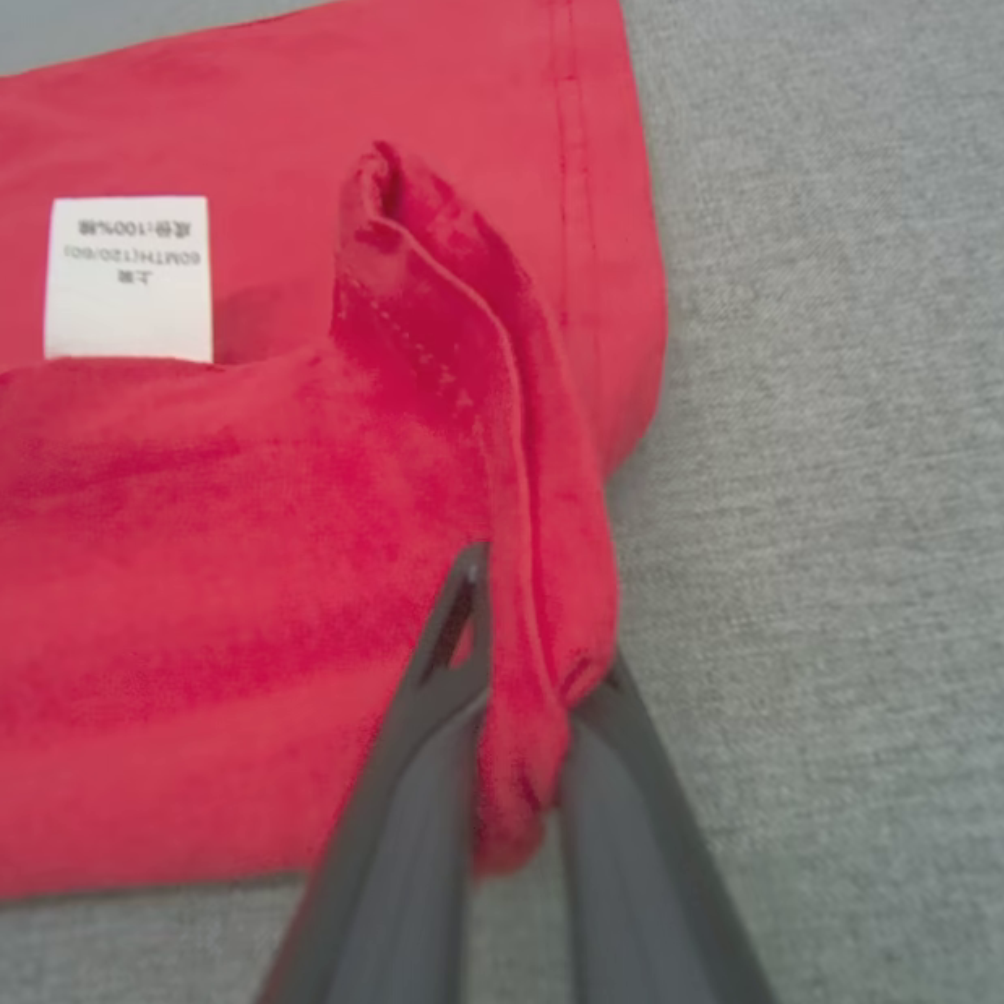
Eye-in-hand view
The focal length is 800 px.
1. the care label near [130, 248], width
1 inch
